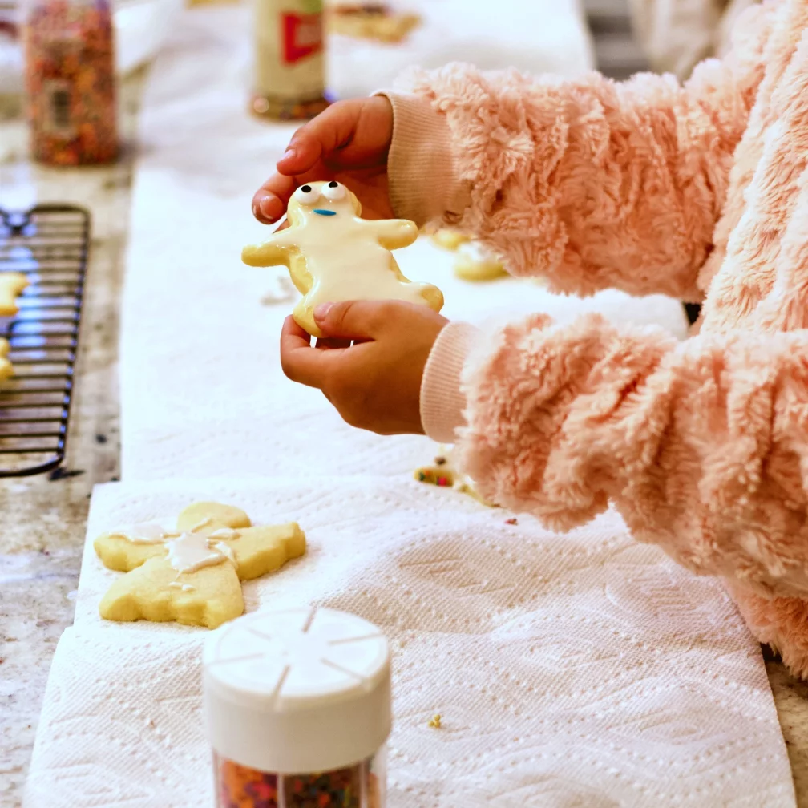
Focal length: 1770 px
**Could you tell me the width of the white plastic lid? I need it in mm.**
~58 mm.

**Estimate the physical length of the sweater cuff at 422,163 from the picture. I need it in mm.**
~56 mm.

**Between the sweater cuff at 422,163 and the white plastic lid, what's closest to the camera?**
The white plastic lid.

